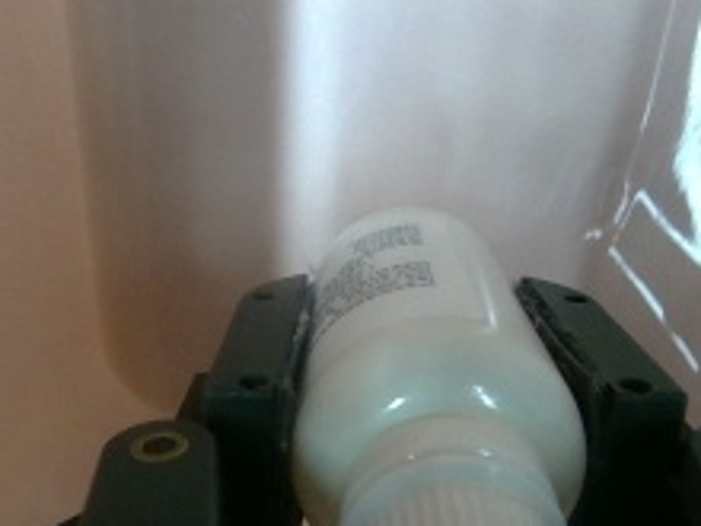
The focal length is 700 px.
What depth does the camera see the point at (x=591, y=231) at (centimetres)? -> 13.2 cm
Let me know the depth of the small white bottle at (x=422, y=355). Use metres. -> 0.072 m
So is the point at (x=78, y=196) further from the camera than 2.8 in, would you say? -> Yes
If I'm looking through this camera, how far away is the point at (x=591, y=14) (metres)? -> 0.118 m
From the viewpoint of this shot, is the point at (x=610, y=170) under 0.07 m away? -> No
